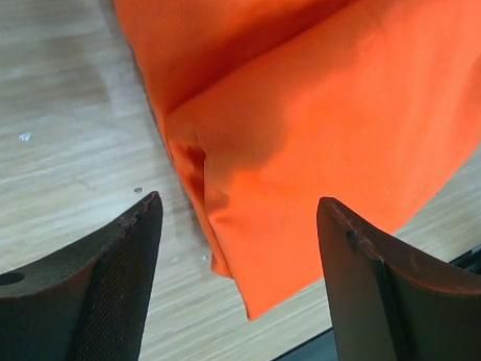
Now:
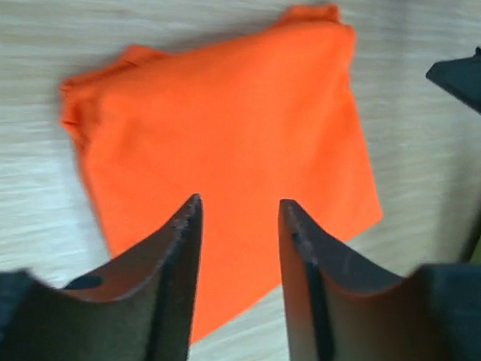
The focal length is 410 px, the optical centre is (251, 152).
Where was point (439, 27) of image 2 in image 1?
out of view
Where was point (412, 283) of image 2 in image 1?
on the gripper
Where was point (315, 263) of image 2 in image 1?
on the gripper
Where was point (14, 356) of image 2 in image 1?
on the gripper
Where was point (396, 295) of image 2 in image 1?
on the gripper
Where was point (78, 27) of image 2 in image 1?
out of view
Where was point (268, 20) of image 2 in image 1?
out of view
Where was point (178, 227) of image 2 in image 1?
on the gripper
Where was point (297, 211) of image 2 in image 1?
on the gripper
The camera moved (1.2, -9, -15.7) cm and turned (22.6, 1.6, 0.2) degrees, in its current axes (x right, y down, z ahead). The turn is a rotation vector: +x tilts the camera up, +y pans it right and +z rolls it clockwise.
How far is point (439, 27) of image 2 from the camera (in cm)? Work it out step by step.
In image 1: out of view, so can't triangulate
Depth by eye ≈ 40.7 cm
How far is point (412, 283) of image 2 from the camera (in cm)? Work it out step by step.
In image 1: it moves with the camera, so can't triangulate
Depth by eye ≈ 3.6 cm
